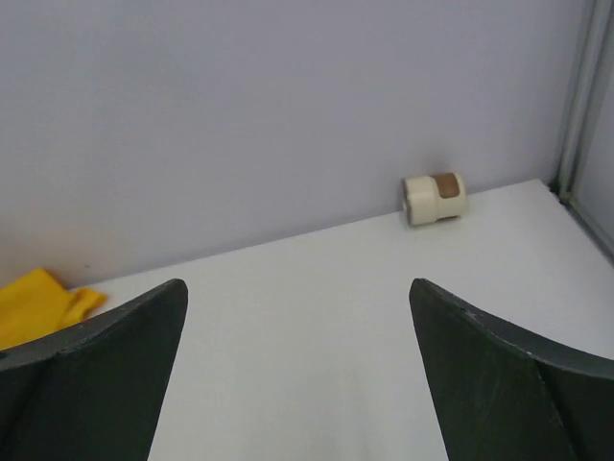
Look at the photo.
Query: Is the separation between point 248,385 and the camera under 80cm? Yes or no?
Result: yes
Query: depth of point 416,216
Tell me briefly.
Result: Approximately 57.1cm.
Query: Compute the norm of the vector from point 248,385 to point 186,160. Tell me briefly.
Result: Estimated: 33.4cm.
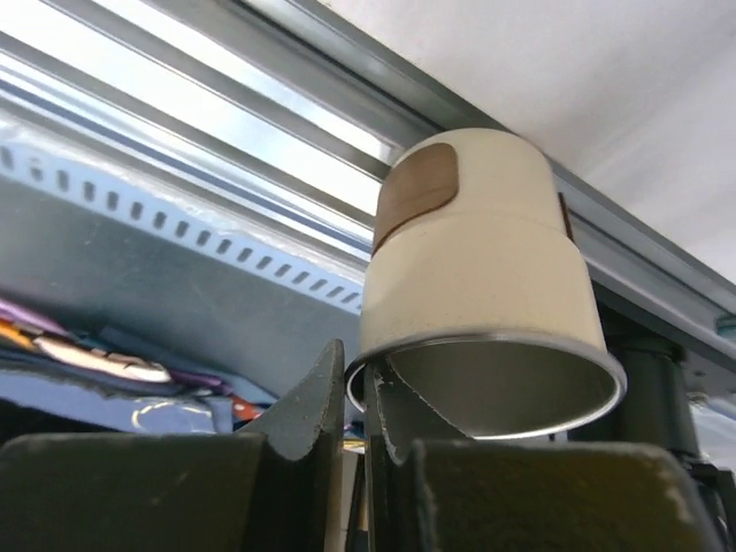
Query: Is the separation between point 721,415 and the camera under 23cm? Yes or no?
Result: no
Query: depth of point 444,282
Tell me briefly.
Result: Approximately 11.3cm.
Query: Compute the norm of the vector from point 496,298 to point 50,98. Tell me briefly.
Result: Estimated: 17.4cm.
